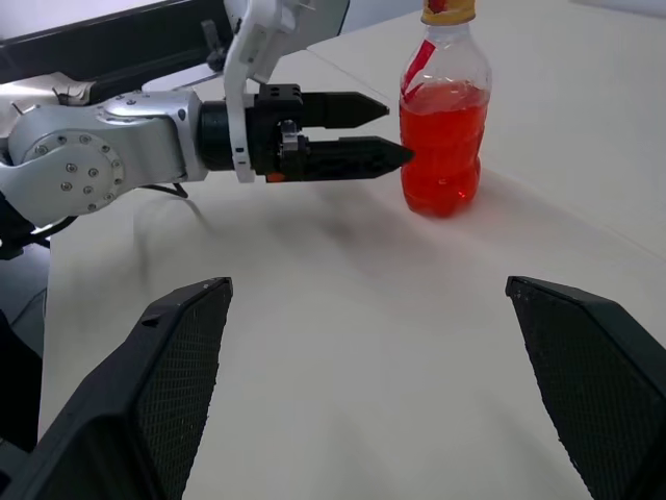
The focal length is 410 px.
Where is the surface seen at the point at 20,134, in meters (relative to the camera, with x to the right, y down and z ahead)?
(-0.183, -0.068, 0.243)

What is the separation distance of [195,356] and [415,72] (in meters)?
0.25

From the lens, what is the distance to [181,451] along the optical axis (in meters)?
0.07

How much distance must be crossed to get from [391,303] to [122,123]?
205mm

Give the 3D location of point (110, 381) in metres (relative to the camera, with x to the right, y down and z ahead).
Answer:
(-0.032, 0.020, 0.060)

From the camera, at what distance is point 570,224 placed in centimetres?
30.5

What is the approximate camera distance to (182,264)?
336mm

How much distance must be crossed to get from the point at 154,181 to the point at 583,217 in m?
0.31

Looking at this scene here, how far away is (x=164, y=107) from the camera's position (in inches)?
10.09

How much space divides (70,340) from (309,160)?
216 millimetres

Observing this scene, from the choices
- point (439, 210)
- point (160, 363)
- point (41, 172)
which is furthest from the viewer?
point (439, 210)

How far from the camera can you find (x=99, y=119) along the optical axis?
0.25 metres

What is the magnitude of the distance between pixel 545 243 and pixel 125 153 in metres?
0.29

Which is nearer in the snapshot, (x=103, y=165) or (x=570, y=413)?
(x=570, y=413)

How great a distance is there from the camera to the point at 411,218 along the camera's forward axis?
334 millimetres

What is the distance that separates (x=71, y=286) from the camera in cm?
33.5

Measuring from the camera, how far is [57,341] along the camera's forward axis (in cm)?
29.7

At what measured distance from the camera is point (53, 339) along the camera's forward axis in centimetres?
29.9

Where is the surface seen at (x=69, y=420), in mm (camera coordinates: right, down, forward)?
(-35, 23, 56)

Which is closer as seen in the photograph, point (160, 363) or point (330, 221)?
point (160, 363)

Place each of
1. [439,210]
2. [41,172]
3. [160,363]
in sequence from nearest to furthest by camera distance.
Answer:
[160,363]
[41,172]
[439,210]

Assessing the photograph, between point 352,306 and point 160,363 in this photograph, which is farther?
point 352,306

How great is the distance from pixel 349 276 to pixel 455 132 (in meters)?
0.12
